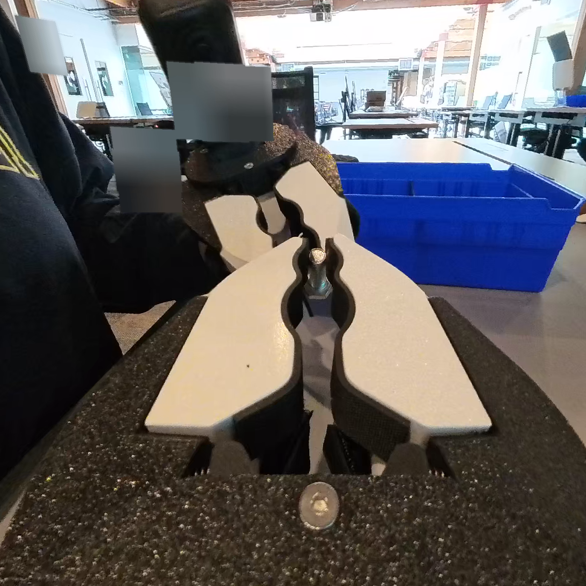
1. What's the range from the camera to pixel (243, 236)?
The camera is separated from pixel (243, 236) by 174 millimetres.
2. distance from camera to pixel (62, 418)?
From the viewpoint of this photo, pixel (62, 418) is 246 millimetres away.
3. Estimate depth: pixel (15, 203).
The camera's distance to pixel (15, 203) comes out to 226 millimetres.
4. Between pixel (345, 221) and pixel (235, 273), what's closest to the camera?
From the camera's viewpoint, the closer of pixel (345, 221) and pixel (235, 273) is pixel (235, 273).
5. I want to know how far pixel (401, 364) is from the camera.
In camera coordinates, pixel (401, 364) has a depth of 74 millimetres.
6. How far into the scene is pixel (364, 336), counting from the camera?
The camera sees pixel (364, 336) at a depth of 82 millimetres.
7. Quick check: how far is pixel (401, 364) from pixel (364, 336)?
Pixel (401, 364) and pixel (364, 336) are 11 millimetres apart.
